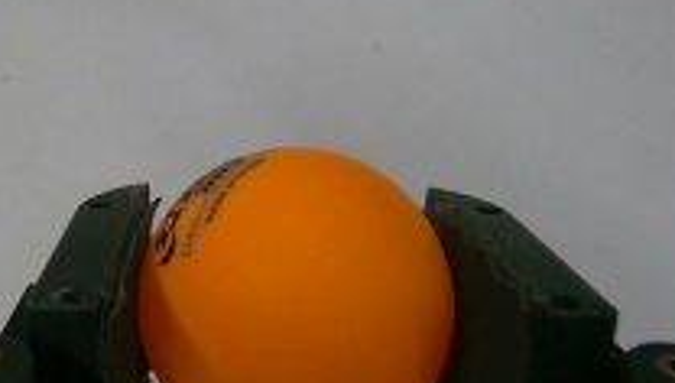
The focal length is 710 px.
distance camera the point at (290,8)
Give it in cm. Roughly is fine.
21 cm
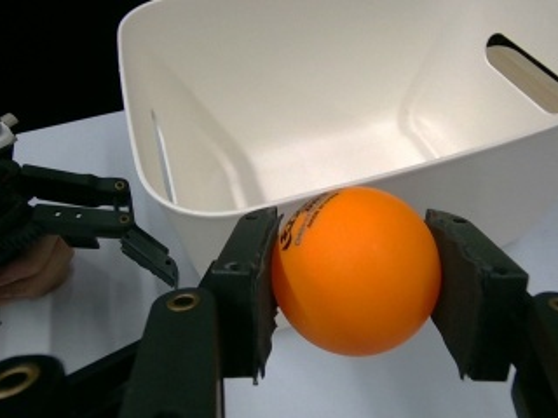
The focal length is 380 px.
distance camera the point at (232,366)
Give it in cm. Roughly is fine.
8 cm
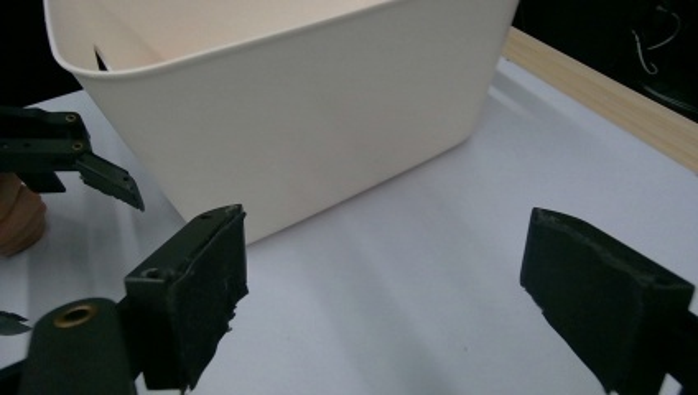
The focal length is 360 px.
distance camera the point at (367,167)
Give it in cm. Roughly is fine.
25 cm
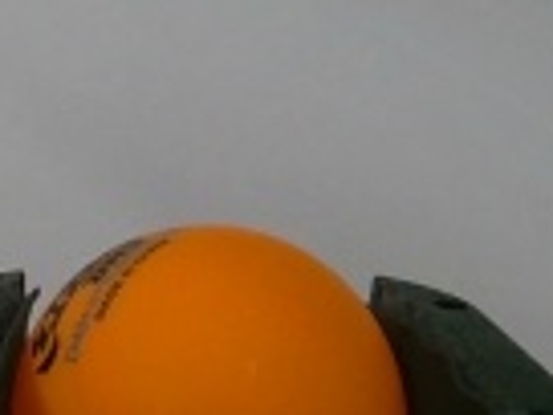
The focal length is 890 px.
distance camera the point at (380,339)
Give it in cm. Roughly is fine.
9 cm
